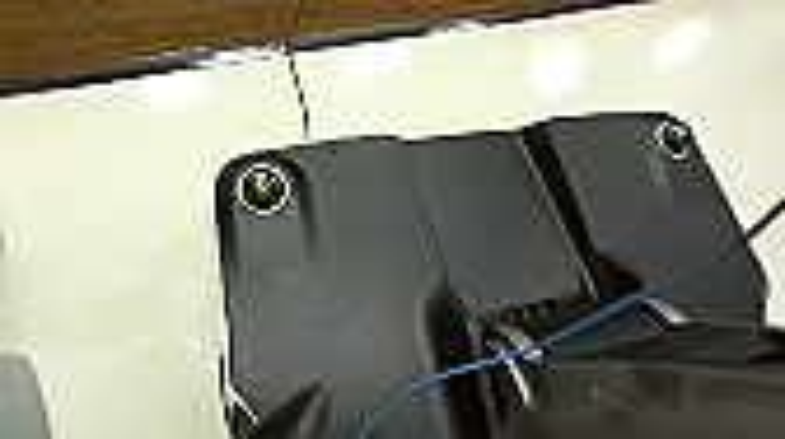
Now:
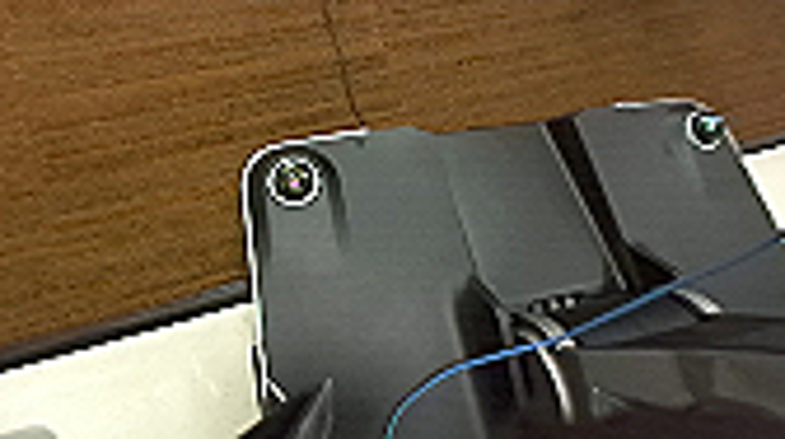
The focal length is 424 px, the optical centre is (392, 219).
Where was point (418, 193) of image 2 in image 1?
[390, 201]
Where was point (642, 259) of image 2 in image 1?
[613, 268]
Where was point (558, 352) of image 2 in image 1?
[525, 363]
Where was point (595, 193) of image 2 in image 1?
[567, 200]
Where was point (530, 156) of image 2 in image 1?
[504, 163]
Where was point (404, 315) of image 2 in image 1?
[374, 325]
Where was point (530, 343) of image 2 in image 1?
[497, 354]
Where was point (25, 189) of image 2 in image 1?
out of view
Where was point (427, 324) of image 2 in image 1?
[398, 334]
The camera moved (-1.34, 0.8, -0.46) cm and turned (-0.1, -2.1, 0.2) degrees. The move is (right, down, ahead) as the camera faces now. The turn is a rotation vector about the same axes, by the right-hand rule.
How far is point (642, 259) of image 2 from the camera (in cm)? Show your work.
In image 1: (613, 268)
Lens distortion: small
With the camera's turn undone = (613, 268) rotated by (0.1, 2.1, -0.2) degrees = (633, 267)
Parallax in x = 633 - 642 = -9 px, too small to triangulate
Estimated depth ~ 48.9 cm
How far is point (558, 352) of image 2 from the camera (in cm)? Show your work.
In image 1: (525, 363)
Lens distortion: small
With the camera's turn undone = (525, 363) rotated by (0.1, 2.1, -0.2) degrees = (543, 363)
Parallax in x = 543 - 558 = -15 px
Pixels from centre = 543 - 392 = 151 px
Depth = (focal length * move right - pixels from centre * move ahead) / parallax = (424 * (-1.34) - 151 * (-0.46)) / (-15) = (-568.16 - (-69.46)) / (-15) = -498.7 / (-15) = 33.2 cm
